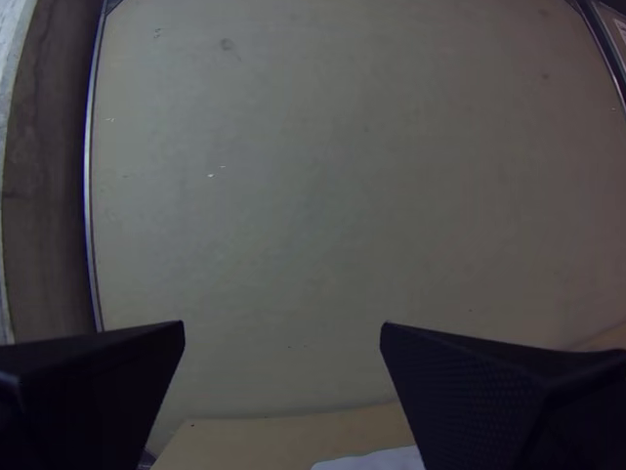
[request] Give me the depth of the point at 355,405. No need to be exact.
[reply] Its depth is about 59 cm.
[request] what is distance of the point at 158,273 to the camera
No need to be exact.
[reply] Estimated at 59 cm.
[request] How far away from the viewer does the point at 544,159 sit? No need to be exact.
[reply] That's 63 cm.
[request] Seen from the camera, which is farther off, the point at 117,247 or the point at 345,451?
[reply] I'd go with the point at 117,247.
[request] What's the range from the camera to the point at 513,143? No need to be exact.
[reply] Somewhere near 63 cm.
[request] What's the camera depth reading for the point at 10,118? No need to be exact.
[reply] 39 cm from the camera.
